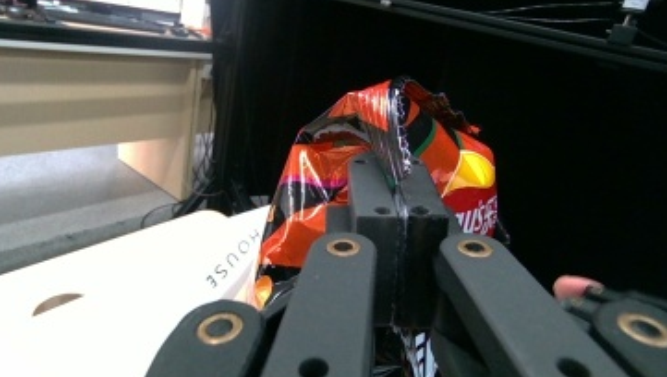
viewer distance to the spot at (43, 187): 1824 mm
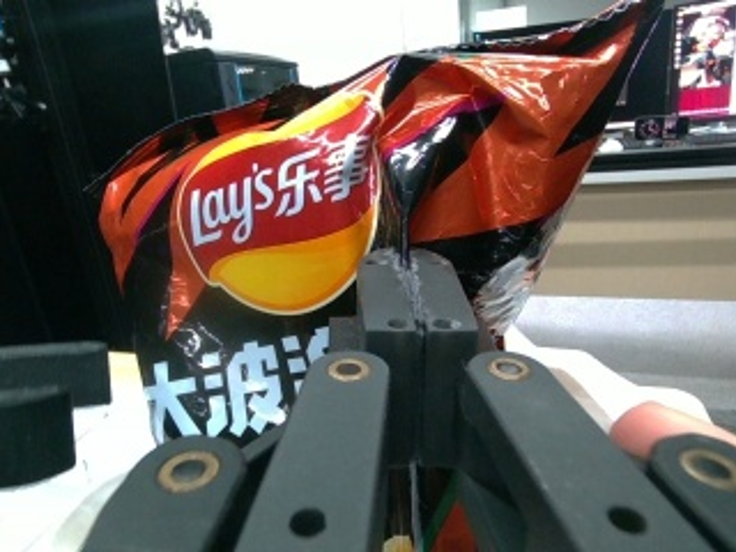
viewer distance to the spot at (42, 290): 1444 mm
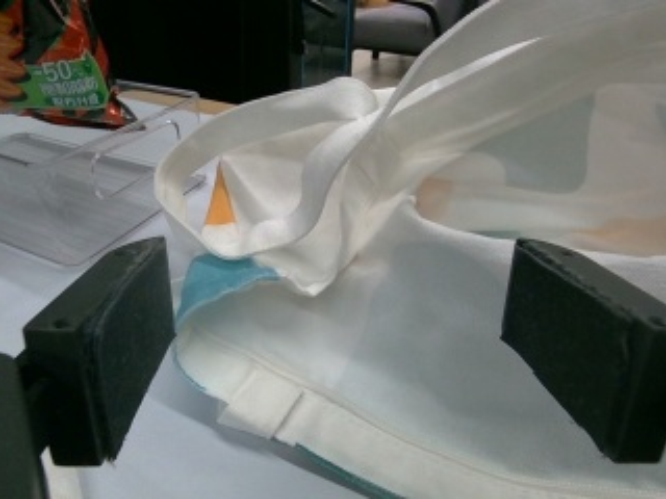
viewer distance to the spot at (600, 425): 78 mm
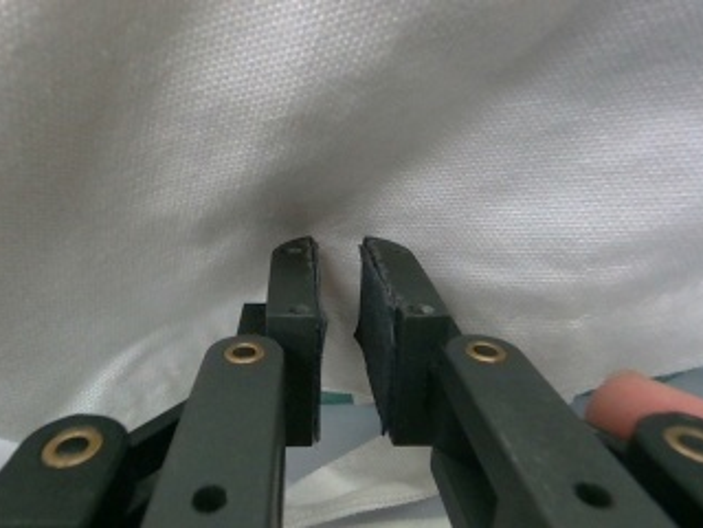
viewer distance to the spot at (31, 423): 127 mm
